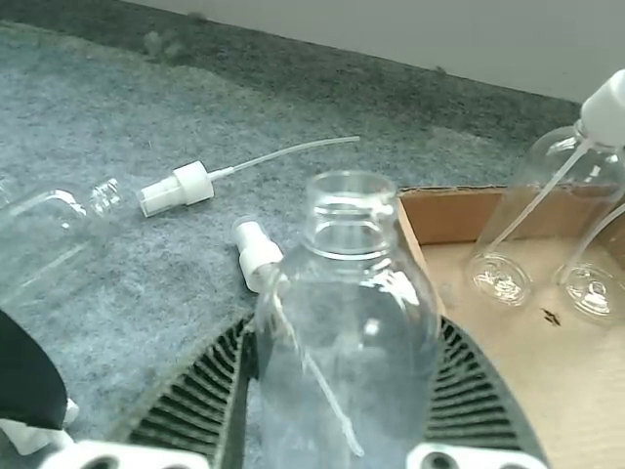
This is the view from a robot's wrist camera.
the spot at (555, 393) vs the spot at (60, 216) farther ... The spot at (60, 216).
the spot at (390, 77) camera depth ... 15.8 inches.
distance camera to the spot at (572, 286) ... 10.0 inches.
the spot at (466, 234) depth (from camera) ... 10.4 inches.
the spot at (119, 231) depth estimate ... 9.9 inches.
